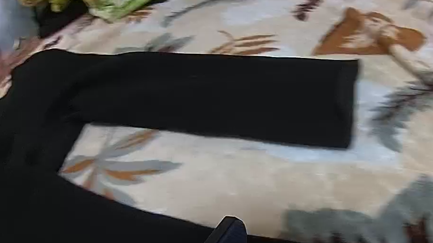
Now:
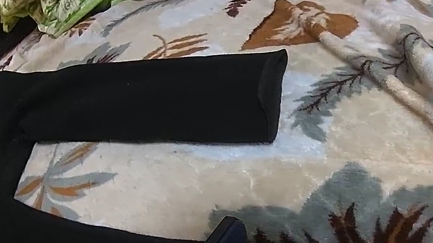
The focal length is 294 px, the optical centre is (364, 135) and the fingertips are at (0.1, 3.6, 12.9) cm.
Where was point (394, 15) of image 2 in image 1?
out of view
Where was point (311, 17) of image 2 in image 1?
[381, 29]
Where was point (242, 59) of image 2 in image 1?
[316, 64]
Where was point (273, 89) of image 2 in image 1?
[346, 97]
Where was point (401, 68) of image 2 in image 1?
out of view
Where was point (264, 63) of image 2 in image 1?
[339, 70]
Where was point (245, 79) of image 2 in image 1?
[320, 85]
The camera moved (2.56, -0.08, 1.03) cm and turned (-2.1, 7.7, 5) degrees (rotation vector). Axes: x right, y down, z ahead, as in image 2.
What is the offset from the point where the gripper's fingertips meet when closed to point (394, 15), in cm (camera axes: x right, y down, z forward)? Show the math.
In image 1: out of view, so can't triangulate
Depth ≈ 30.3 cm
Right of the camera ≈ 3.3 cm
Down from the camera ≈ -13.1 cm
From the fingertips = (right, down, depth) - fingertips = (3.3, -13.1, 30.3) - (0.1, 3.6, 12.9) = (3.2, -16.7, 17.4) cm
Would closing now pinch that exact spot? no
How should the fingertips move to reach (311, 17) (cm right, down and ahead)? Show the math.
In image 1: (381, 29)
Lens distortion: too large to triangulate
Depth ≈ 30.4 cm
Right of the camera ≈ -5.9 cm
Down from the camera ≈ -13.1 cm
From the fingertips = (right, down, depth) - fingertips = (-5.9, -13.1, 30.4) - (0.1, 3.6, 12.9) = (-6.0, -16.7, 17.5) cm
Would closing now pinch that exact spot? no
